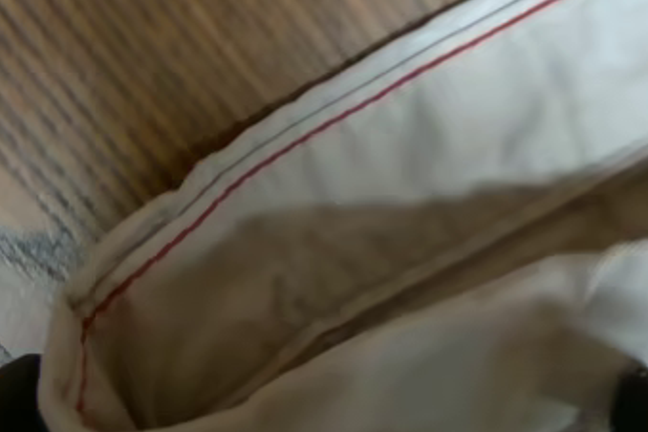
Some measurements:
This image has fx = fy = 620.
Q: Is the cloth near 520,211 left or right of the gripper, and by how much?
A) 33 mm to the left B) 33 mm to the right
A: B
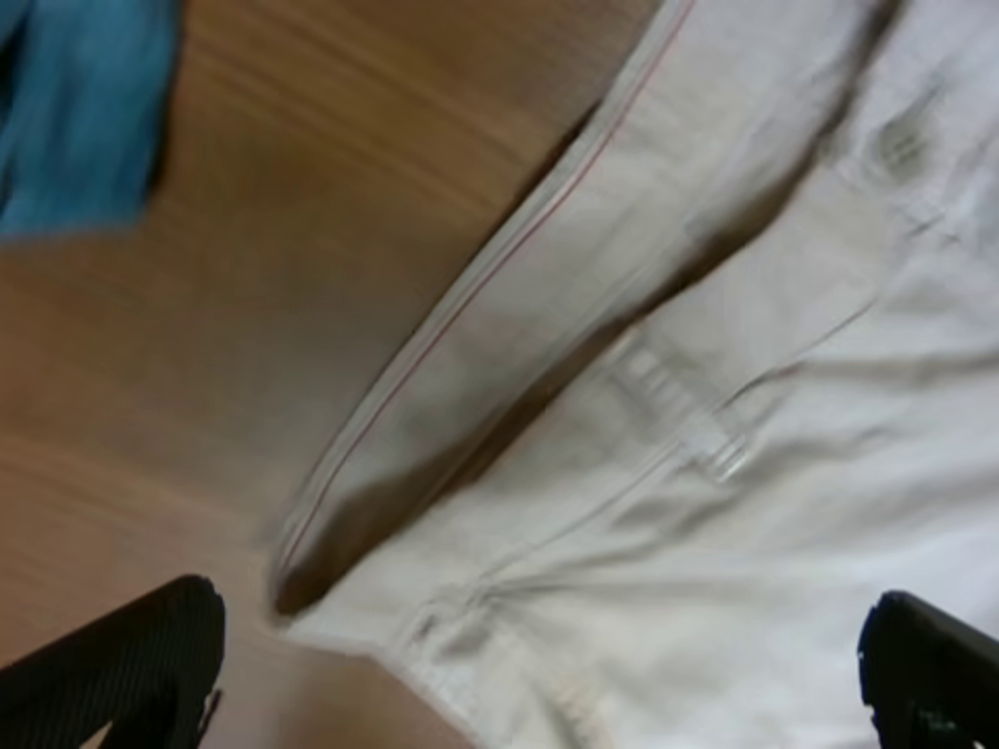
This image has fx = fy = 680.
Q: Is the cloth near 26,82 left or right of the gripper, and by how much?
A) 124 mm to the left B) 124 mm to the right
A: A
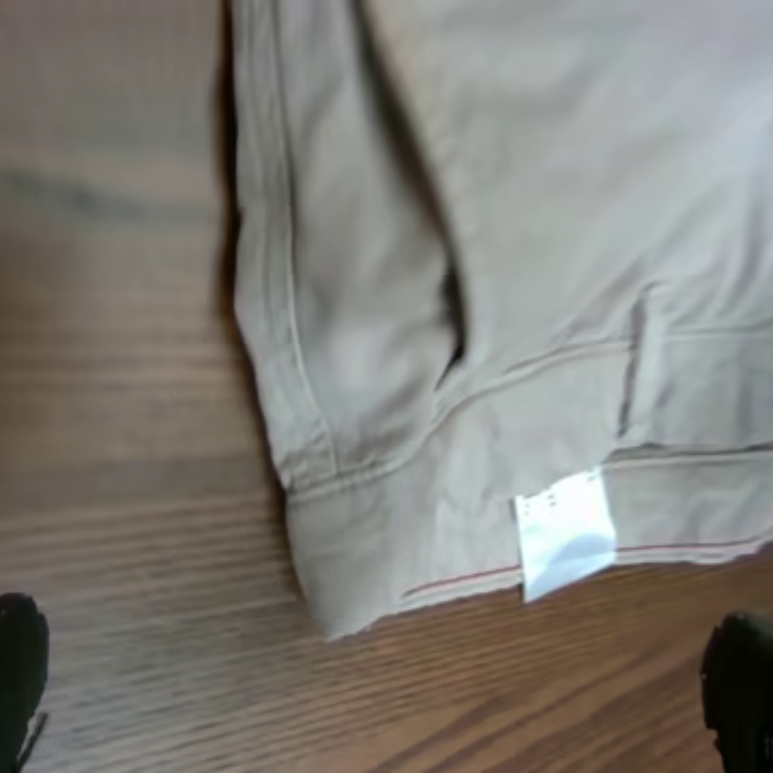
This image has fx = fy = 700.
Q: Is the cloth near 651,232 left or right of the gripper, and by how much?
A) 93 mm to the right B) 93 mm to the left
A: A
